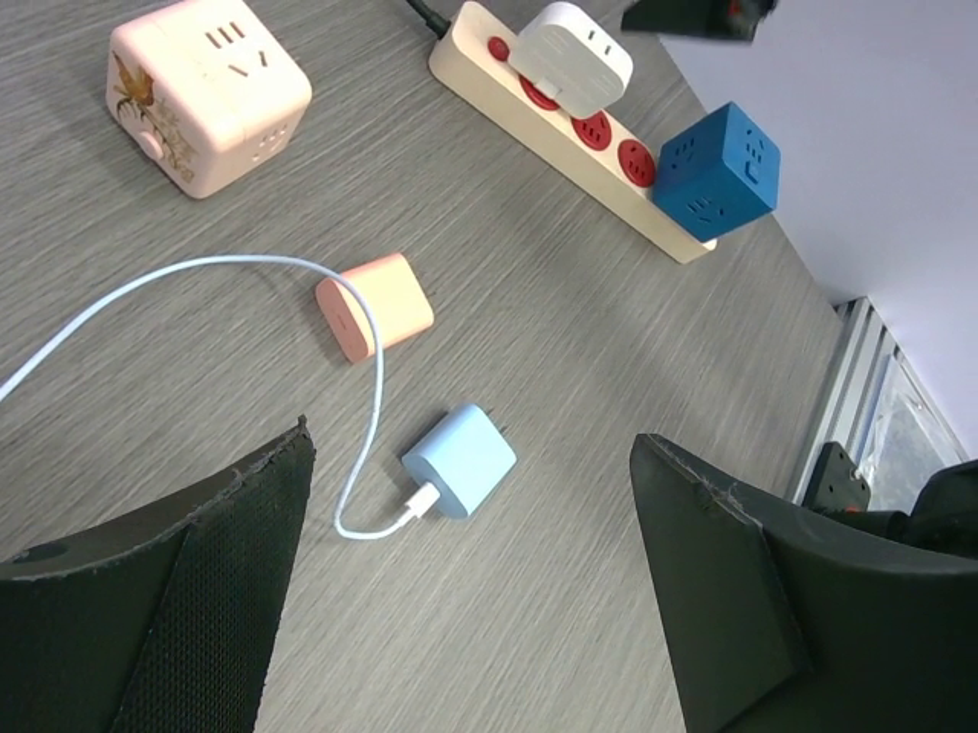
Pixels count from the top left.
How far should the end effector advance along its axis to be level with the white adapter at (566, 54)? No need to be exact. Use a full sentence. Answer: The forward distance from the fingertips along the approach axis to the white adapter at (566, 54) is 279 mm.
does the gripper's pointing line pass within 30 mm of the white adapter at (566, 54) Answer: no
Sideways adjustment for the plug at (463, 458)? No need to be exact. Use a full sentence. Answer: Measured left/right from the fingertips, the plug at (463, 458) sits 9 mm to the left.
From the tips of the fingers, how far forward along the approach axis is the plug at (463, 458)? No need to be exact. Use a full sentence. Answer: To be level with the plug at (463, 458), the gripper must still advance 74 mm.
